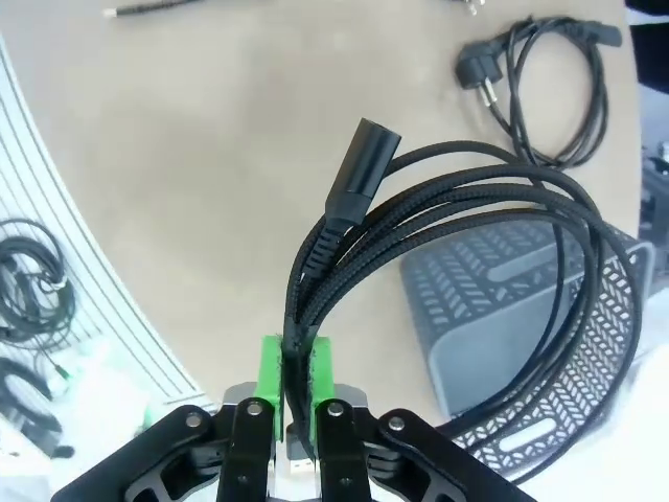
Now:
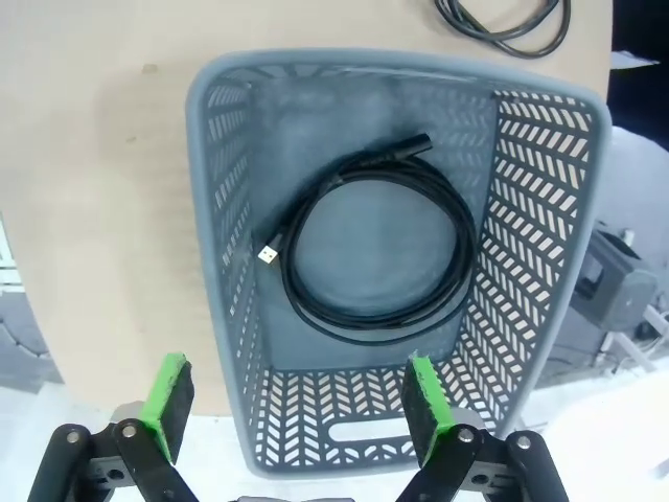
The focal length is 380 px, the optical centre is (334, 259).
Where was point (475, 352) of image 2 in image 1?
[578, 364]
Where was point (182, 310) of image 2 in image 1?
[379, 404]
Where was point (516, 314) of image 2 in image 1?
[603, 347]
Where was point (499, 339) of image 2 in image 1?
[594, 359]
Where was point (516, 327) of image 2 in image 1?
[604, 354]
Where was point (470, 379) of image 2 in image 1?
[579, 380]
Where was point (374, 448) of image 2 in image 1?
[530, 447]
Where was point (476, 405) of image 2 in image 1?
[586, 397]
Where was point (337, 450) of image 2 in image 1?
[508, 457]
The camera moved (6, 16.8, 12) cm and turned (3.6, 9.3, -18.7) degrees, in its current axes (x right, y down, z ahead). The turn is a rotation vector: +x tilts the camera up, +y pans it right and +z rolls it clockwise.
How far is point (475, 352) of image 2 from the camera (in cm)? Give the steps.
Same point in image 1: (578, 364)
Lens distortion: too large to triangulate
Depth ~ 34.1 cm
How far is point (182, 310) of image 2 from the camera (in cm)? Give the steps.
Same point in image 1: (379, 404)
Lens distortion: too large to triangulate
Depth ~ 33.9 cm
